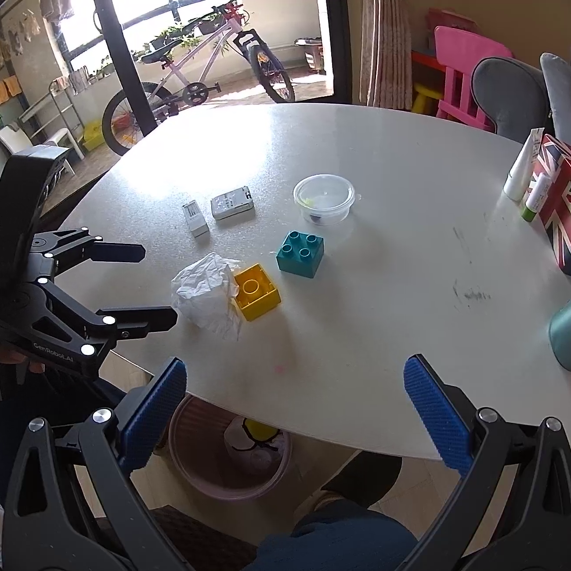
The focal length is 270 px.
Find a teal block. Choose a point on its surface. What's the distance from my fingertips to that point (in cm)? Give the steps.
Where the fingertips would meet: pixel (295, 359), depth ≈ 12.9 cm
Teal block: pixel (301, 251), depth ≈ 21.8 cm
Ahead = object depth - fingertip depth = 21.8 - 12.9 = 8.9 cm
Right of the fingertips ≈ 0.6 cm
Down from the fingertips ≈ -6.4 cm
Straight-line distance = sqrt(ahead^2 + right^2 + down^2) = sqrt(8.9^2 + 0.6^2 + (-6.4)^2) = 11.0 cm
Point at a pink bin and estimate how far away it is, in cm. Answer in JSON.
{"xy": [196, 429], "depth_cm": 45.3}
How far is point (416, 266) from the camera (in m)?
0.223
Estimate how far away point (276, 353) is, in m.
0.197
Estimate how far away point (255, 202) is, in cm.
29.5
